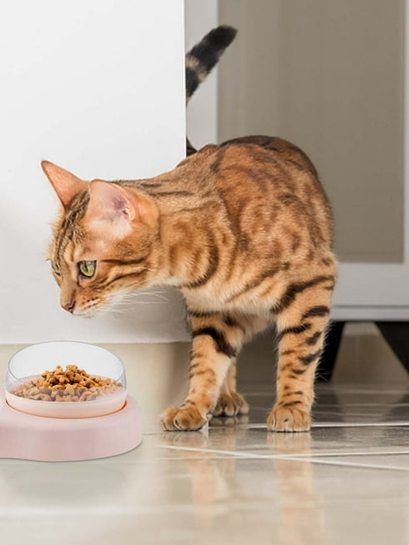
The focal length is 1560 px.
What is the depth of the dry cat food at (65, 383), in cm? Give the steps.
Endpoints: (13, 388), (121, 387)
True span ≈ 12.9 cm
Span in pixels = sqrt((121 - 13)^2 + (388 - 387)^2) = 108 px
Depth = focal length * true span / span in pixels = 1560 * 12.9 / 108 = 186.3 cm
